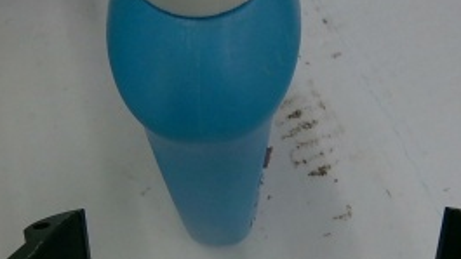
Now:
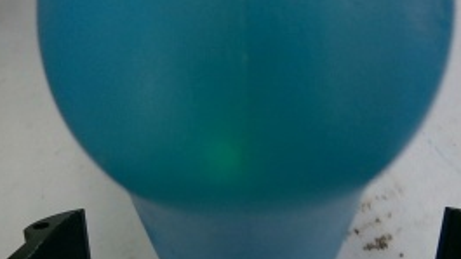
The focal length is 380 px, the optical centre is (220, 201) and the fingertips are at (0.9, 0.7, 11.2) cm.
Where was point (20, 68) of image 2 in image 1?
[24, 8]
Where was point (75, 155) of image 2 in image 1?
[83, 92]
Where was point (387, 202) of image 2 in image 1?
[330, 139]
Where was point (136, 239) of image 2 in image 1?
[135, 161]
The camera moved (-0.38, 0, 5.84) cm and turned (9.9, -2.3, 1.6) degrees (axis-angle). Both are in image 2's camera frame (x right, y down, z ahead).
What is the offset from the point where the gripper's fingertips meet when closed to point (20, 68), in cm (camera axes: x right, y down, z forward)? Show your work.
Match in image 1: (24, 8)
Lens distortion: small
Without the rotation = (24, 8) rotated by (-9.9, 2.3, -1.6) degrees = (51, 92)
Disparity in x = 51 - 20 = 31 px
Pixels from centre = 51 - 220 = -169 px
Depth = (focal length * move right - pixels from centre * move ahead) / disparity = (380 * (-0.38) - (-169) * 5.84) / 31 = (-144.4 - (-986.96)) / 31 = 842.56 / 31 = 27.2 cm
Right of the camera: about -14.5 cm
Down from the camera: about -9.6 cm
From the fingertips = (right, down, depth) - fingertips = (-14.5, -9.6, 27.2) - (0.9, 0.7, 11.2) = (-15.4, -10.3, 16.0) cm
Is that point where the fingertips would close? no
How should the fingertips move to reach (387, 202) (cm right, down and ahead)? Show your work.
Match in image 1: (330, 139)
Lens distortion: small
Without the rotation = (330, 139) rotated by (-9.9, 2.3, -1.6) degrees = (344, 202)
Disparity in x = 344 - 387 = -43 px
Pixels from centre = 344 - 220 = 124 px
Depth = (focal length * move right - pixels from centre * move ahead) / disparity = (380 * (-0.38) - 124 * 5.84) / (-43) = (-144.4 - 724.16) / (-43) = -868.56 / (-43) = 20.2 cm
Right of the camera = (x - centre x) * depth / focal length = (387 - 220) * 20.2 / 380 = 8.9 cm
Down from the camera = (y - centre y) * depth / focal length = (202 - 201) * 20.2 / 380 = 0.1 cm
From the fingertips = (right, down, depth) - fingertips = (8.9, 0.1, 20.2) - (0.9, 0.7, 11.2) = (8.0, -0.6, 9.0) cm
Is that point where the fingertips would close? no
